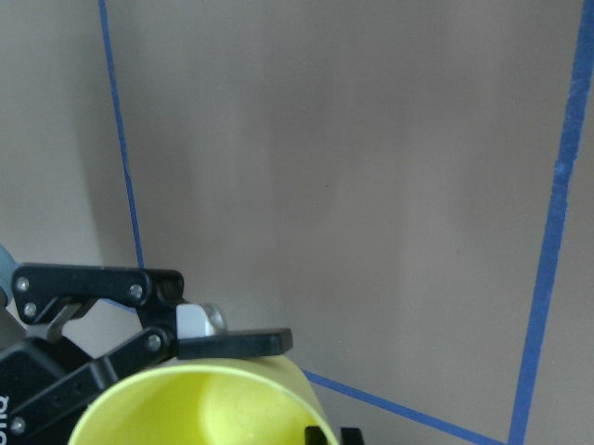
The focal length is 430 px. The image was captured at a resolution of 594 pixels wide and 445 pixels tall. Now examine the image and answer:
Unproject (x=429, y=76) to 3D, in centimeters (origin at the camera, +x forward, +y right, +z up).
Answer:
(26.9, 8.3, 9.1)

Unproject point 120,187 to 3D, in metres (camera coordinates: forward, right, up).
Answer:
(0.476, -0.197, 0.037)

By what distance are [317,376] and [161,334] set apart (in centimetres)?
26.7

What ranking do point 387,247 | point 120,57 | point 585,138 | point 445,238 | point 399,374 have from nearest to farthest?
point 585,138 < point 445,238 < point 387,247 < point 399,374 < point 120,57

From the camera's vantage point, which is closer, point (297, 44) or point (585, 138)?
point (585, 138)

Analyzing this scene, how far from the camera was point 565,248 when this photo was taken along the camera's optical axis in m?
0.257

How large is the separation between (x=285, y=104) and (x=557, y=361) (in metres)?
0.261

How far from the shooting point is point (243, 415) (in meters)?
0.199

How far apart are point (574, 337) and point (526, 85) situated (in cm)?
15.9

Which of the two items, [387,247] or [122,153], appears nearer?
[387,247]

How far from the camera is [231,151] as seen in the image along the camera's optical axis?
0.374m

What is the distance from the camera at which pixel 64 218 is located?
1.838 feet

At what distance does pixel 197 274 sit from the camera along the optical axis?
0.448m

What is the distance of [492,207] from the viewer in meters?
0.272

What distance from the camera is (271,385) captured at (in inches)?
5.80

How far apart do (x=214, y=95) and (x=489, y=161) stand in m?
0.226

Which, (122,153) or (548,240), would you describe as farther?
(122,153)

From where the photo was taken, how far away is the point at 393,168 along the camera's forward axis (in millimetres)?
300

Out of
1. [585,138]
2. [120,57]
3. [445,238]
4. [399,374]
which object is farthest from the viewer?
[120,57]

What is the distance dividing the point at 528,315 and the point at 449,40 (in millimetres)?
182

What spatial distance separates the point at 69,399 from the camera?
157 mm

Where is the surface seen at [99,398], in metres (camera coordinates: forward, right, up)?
(0.146, -0.067, -0.061)

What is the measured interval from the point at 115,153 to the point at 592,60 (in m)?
0.425
